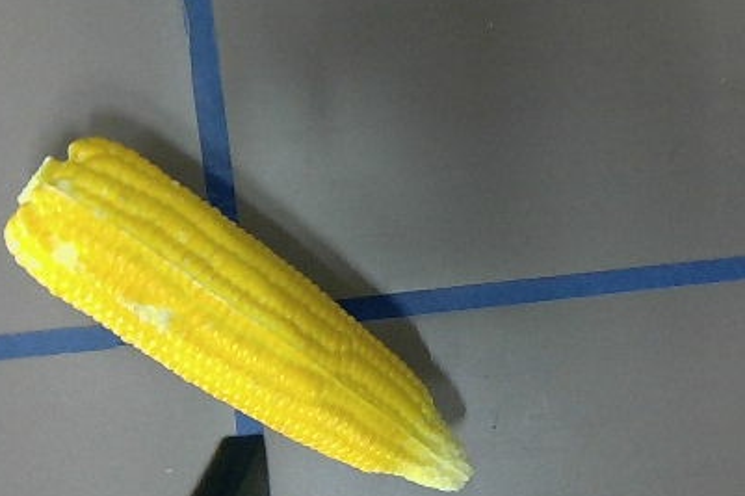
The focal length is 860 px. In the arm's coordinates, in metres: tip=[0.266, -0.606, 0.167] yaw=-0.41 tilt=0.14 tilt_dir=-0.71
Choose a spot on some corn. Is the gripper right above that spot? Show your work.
Corn: pixel (106, 231)
Where the gripper would land: (432, 224)
Gap right in the picture ≈ -0.105 m
Gap up in the picture ≈ 0.015 m
Picture right, in the arm's axes = (cos(yaw), sin(yaw)) = (cos(-0.41), sin(-0.41)) = (0.917, -0.399)
Picture up, in the arm's axes = (-sin(yaw), cos(yaw)) = (0.399, 0.917)
Move = gap right · picture right + gap up · picture up = -0.105 · (0.917, -0.399) + 0.015 · (0.399, 0.917) = (-0.090, 0.056) m
Target = tip + move = (0.266, -0.606) + (-0.090, 0.056) = (0.176, -0.550) m
Distance to move = √((-0.090)² + 0.056²) = 0.106 m
Lined up (within 0.02 m)? 0.106 ≥ 0.02, so no
